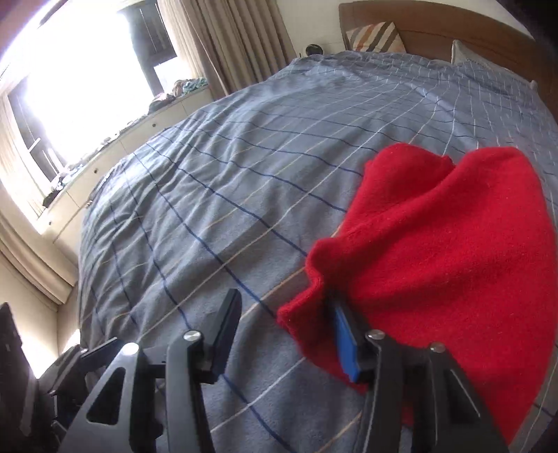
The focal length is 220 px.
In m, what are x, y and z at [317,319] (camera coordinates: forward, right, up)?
(0.109, 0.019, -0.044)

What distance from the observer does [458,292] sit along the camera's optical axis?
0.298ft

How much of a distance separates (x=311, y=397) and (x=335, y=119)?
34.8 cm

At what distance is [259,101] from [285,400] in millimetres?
579

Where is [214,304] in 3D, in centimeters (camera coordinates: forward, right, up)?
(14.3, -4.8, -4.6)

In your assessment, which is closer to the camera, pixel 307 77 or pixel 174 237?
pixel 174 237

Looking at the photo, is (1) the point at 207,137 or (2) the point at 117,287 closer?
(2) the point at 117,287

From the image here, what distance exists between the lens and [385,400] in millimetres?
43

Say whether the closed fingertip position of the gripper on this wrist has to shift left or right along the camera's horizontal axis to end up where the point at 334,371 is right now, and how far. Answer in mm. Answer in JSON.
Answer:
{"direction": "right", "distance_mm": 27}

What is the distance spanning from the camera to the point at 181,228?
212 mm

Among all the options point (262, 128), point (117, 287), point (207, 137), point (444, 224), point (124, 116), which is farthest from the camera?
point (124, 116)

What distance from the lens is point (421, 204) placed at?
0.118 metres

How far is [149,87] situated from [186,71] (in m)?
0.503

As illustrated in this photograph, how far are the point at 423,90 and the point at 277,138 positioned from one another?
0.464 m

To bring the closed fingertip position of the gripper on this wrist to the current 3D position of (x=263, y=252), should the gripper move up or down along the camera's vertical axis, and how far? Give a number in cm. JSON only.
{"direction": "up", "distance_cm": 2.6}

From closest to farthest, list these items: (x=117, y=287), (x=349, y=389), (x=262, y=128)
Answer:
(x=349, y=389) < (x=117, y=287) < (x=262, y=128)

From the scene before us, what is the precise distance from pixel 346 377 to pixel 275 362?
41 mm

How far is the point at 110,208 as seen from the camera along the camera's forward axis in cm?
31.0

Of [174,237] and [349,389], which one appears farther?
[174,237]

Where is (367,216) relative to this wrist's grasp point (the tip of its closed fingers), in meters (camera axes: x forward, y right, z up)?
(0.003, 0.055, 0.052)

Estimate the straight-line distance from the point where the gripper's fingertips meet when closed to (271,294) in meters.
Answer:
0.013

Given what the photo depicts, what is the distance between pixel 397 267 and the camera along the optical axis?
111 millimetres

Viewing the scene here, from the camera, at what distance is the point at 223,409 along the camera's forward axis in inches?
3.64

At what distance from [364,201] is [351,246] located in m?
0.042

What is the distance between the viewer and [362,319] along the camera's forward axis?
0.085 metres

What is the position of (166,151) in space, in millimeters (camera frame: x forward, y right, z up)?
(420, -272, 207)

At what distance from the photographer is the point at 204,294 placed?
0.492 feet
